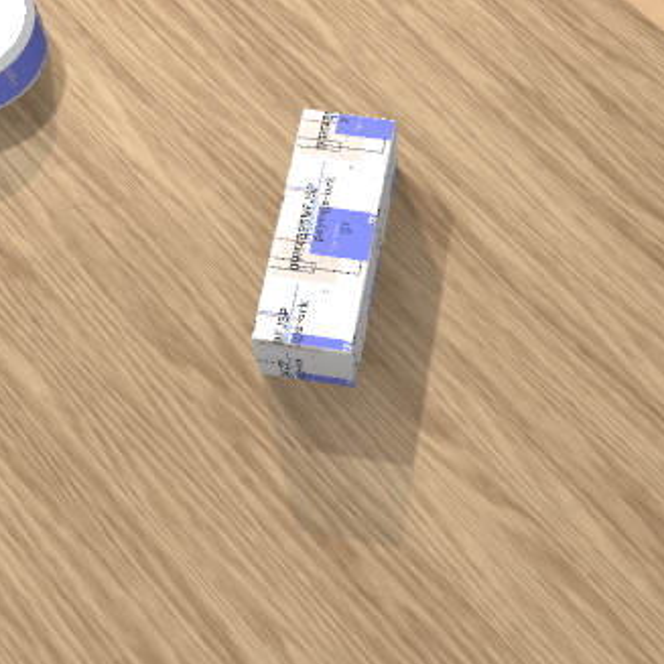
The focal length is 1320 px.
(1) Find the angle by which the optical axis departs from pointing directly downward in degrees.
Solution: 24 deg
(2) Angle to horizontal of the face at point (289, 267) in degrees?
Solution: 0 deg
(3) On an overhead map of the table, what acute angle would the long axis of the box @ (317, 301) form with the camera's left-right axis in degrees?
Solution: 80 deg
